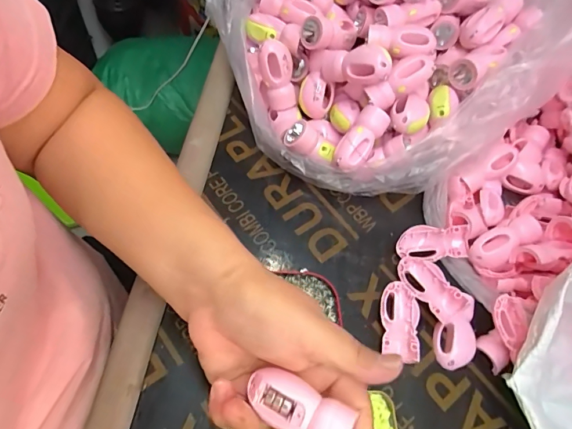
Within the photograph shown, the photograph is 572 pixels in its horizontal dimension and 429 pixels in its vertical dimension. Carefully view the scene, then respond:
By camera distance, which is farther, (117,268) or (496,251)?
(117,268)

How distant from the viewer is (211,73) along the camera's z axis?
1.492 ft

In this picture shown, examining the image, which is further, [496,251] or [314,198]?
[314,198]

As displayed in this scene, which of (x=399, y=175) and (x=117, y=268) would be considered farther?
(x=117, y=268)

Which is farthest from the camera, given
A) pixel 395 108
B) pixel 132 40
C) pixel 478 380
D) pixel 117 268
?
pixel 132 40

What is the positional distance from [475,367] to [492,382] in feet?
0.057

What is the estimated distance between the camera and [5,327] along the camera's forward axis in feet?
0.697

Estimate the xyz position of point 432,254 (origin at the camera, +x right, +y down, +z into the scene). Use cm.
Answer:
(14.0, 3.8, 37.5)

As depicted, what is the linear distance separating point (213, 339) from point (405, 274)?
0.202 metres

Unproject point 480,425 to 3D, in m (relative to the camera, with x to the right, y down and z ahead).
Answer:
(0.159, 0.173, 0.321)

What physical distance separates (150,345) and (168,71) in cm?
89.8

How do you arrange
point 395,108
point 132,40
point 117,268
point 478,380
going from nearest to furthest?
point 478,380 < point 395,108 < point 117,268 < point 132,40

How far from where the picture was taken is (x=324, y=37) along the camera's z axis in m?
0.378

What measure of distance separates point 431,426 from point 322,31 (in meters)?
0.364

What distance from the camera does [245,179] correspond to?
1.350ft

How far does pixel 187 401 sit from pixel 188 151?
9.40 inches

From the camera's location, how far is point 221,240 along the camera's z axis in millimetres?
262

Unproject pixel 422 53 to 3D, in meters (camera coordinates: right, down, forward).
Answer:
(0.129, -0.152, 0.371)

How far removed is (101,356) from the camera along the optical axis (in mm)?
317

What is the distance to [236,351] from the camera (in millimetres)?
253

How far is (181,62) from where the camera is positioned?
1.029m

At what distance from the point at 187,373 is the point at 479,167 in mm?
333

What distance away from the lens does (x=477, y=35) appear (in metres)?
0.385
